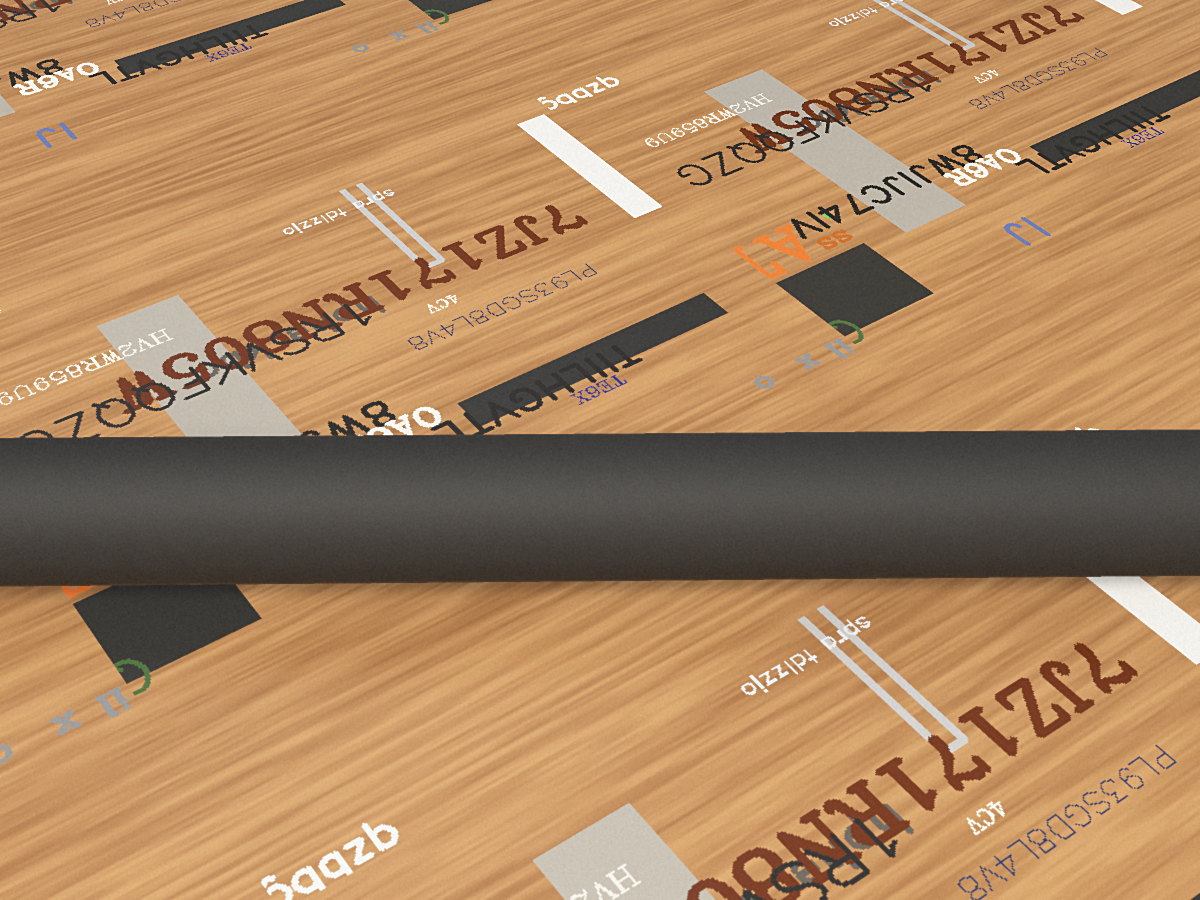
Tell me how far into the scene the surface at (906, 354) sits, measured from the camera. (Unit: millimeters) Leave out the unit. 351
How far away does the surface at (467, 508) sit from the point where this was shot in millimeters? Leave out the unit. 287
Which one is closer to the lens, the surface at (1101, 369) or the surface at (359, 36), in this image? surface at (1101, 369)
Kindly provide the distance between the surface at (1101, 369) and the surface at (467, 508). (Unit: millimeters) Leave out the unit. 137
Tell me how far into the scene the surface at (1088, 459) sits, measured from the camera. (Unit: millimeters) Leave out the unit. 291
